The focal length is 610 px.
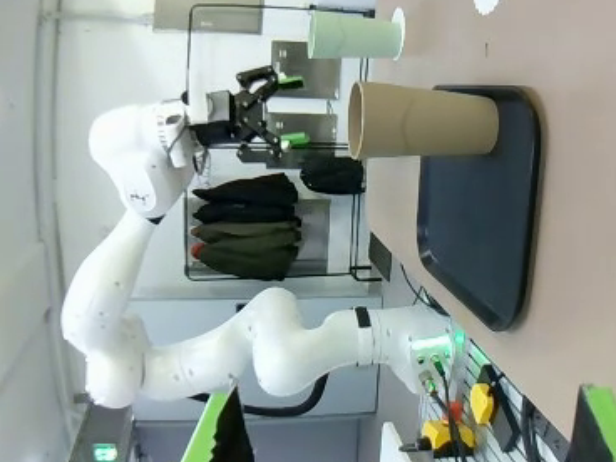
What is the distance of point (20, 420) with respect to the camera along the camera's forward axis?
362.7 centimetres

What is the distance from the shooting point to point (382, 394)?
454.1 cm

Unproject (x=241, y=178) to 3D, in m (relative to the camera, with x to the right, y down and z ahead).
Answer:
(-0.507, -0.398, 4.566)

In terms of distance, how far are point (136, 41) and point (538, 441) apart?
169.20 inches

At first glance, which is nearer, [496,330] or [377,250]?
[496,330]

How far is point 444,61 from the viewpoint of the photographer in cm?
80.9

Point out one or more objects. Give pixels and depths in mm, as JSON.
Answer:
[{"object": "tray", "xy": [487, 201], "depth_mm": 672}, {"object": "brown cup", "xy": [422, 121], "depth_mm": 619}]

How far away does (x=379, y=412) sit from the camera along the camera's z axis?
15.319 feet

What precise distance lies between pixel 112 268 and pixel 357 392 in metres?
3.989

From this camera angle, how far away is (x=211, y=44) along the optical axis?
440.3 cm

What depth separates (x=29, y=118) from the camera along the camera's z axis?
3960 millimetres

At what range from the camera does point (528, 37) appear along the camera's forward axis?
0.569 meters

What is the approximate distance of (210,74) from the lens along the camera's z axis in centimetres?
444.4

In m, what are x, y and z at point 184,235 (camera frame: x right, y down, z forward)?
(-0.954, 0.031, 4.608)

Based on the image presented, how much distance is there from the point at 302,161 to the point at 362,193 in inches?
20.08

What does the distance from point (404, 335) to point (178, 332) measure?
137.54 inches

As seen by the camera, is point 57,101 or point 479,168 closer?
point 479,168

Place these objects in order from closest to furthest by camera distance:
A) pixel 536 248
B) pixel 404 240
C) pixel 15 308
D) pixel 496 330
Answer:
pixel 536 248 → pixel 496 330 → pixel 404 240 → pixel 15 308
